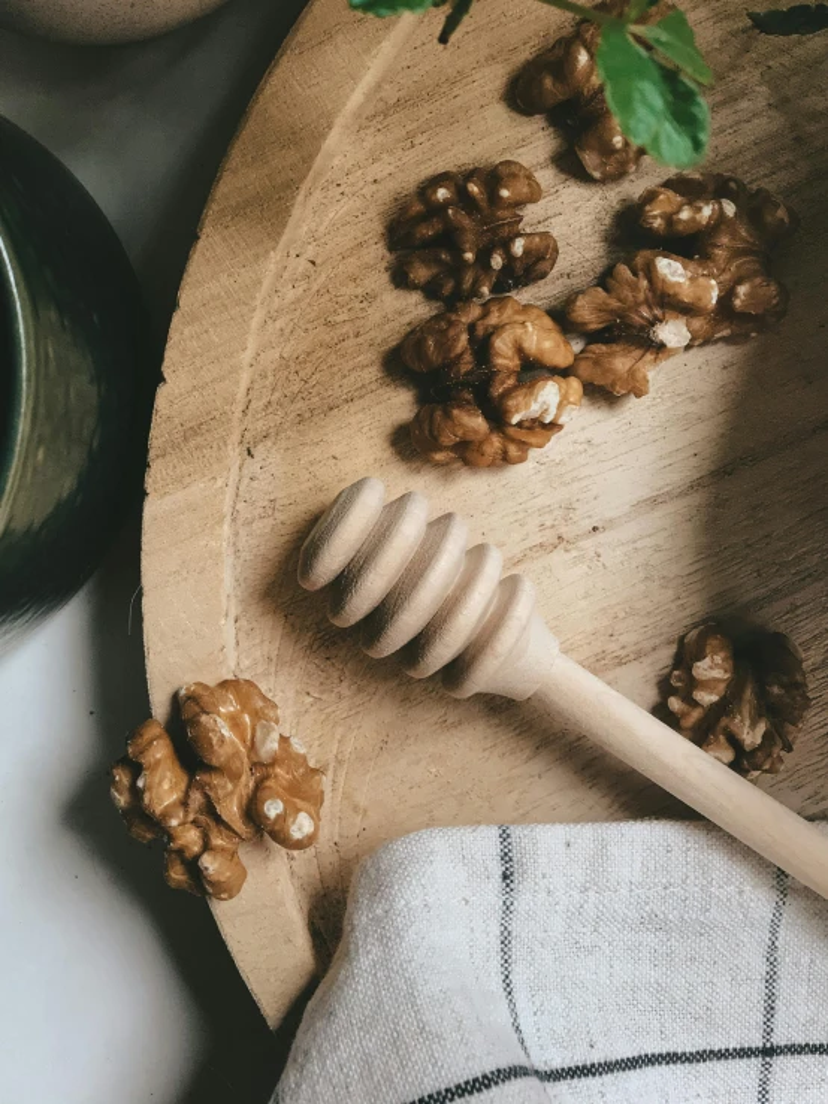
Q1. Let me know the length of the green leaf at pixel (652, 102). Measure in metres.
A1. Roughly 0.025 metres.

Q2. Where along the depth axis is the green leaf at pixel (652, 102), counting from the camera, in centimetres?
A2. Depth: 23.9 centimetres.

